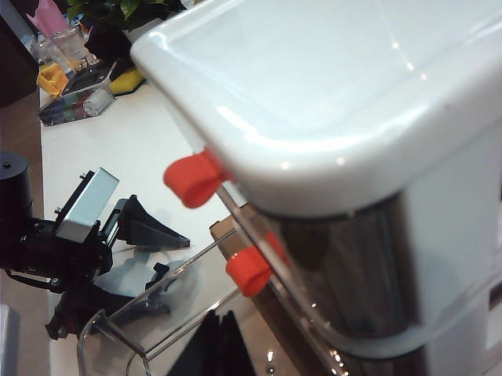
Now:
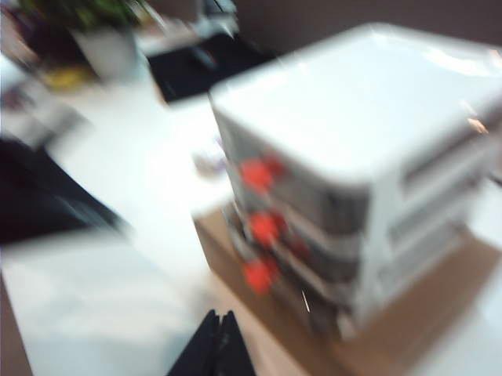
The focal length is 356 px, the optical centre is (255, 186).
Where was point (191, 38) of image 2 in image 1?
hidden
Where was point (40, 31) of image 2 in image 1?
[99, 35]
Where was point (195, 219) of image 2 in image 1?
[207, 226]
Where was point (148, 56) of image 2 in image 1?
hidden
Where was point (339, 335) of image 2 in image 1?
out of view
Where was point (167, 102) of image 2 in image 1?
hidden
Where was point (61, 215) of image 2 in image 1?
out of view
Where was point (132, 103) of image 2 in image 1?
hidden
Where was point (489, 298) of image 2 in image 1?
out of view
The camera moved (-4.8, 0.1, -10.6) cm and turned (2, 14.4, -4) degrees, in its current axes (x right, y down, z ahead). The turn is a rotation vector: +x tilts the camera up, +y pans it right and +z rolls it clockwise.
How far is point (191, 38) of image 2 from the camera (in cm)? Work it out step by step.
Match in image 1: hidden, so can't triangulate
Depth ~ 112.7 cm
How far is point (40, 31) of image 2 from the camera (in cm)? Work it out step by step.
Match in image 1: (99, 35)
Lens distortion: small
Corrected for the turn = (99, 35) rotated by (-2, -14.4, 4) degrees = (-7, 12)
Parallax in x = -7 - 40 = -47 px
Pixels from centre = -7 - 255 = -262 px
Depth = (focal length * move right - pixels from centre * move ahead) / parallax = (356 * (-4.8) - (-262) * (-10.6)) / (-47) = (-1708.8 - 2777.2) / (-47) = -4486 / (-47) = 95.4 cm
